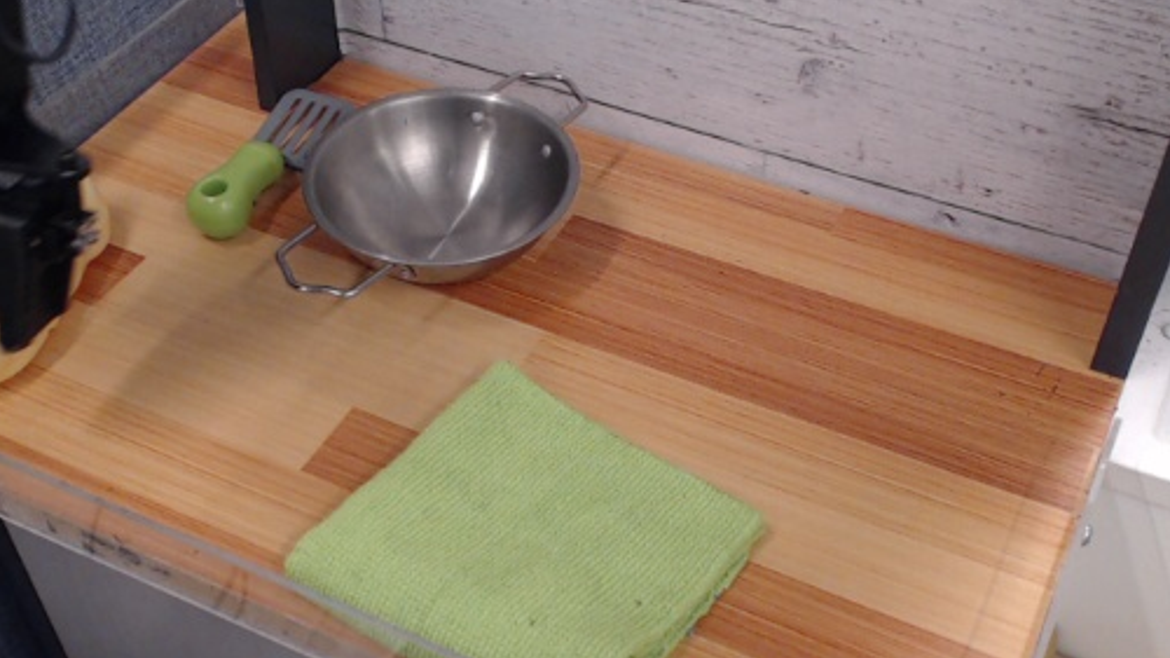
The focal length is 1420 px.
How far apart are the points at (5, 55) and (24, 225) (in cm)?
5.4
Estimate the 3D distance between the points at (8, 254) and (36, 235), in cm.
0.9
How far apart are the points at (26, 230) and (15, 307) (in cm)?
2.8
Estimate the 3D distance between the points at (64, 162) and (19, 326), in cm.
5.5
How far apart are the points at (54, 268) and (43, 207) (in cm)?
3.4
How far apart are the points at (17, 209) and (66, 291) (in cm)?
4.3
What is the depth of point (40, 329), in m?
0.438
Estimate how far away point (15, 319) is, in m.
0.419
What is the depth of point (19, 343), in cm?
42.5
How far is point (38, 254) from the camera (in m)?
0.410
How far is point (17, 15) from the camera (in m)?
0.414
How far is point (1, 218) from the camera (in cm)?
39.9
